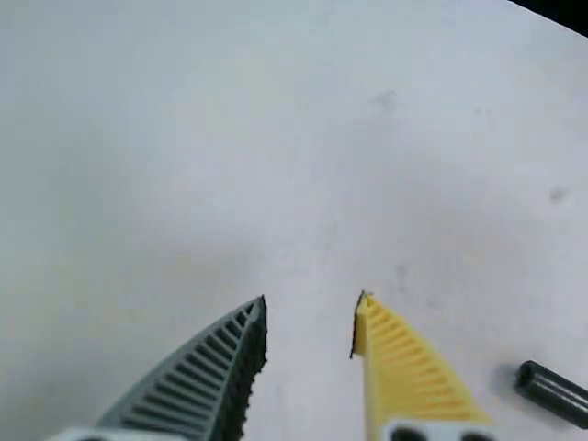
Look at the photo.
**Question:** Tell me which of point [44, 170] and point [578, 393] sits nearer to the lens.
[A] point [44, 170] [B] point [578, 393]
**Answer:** B

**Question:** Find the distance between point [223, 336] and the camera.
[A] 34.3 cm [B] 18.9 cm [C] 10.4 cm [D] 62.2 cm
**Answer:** C

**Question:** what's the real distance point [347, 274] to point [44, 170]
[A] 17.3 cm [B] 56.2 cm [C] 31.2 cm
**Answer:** A

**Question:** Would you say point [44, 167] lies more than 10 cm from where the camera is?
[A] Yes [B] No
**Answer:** A

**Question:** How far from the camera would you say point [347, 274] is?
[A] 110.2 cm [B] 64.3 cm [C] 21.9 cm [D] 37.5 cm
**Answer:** C

